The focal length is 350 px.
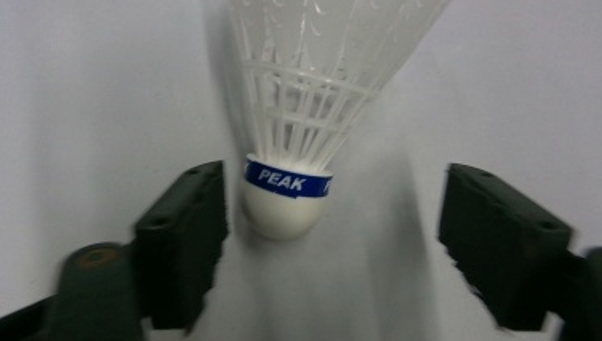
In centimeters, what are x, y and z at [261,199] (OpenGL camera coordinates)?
(-1.1, -0.8, -9.4)

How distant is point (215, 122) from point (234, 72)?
0.019m

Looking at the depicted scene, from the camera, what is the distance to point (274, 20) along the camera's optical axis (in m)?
0.082

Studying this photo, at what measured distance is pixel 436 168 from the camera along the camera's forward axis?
0.393ft

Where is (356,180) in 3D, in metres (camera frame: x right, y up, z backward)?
(0.019, -0.003, -0.119)

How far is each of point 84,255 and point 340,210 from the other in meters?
0.076

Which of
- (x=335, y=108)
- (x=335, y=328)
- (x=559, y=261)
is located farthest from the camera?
(x=335, y=328)

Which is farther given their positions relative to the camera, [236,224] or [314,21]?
[236,224]

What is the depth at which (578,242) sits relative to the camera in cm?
11.7

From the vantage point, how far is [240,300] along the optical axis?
0.372 feet

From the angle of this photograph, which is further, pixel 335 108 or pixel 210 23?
pixel 210 23

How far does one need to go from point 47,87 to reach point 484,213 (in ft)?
0.467

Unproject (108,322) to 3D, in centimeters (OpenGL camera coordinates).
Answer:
(-2.8, -2.2, -5.0)

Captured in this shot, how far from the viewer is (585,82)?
4.91 inches

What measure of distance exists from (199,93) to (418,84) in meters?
0.078

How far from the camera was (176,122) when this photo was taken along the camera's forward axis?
0.121 meters

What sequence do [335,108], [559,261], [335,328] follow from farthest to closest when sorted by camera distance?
[335,328] > [335,108] > [559,261]

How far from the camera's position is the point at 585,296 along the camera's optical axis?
57 millimetres

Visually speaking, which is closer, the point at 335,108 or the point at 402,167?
the point at 335,108

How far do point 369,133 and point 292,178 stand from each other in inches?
1.67

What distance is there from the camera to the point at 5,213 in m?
0.116

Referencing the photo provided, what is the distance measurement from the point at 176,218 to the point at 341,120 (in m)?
0.046

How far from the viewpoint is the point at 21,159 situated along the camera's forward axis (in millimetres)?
118
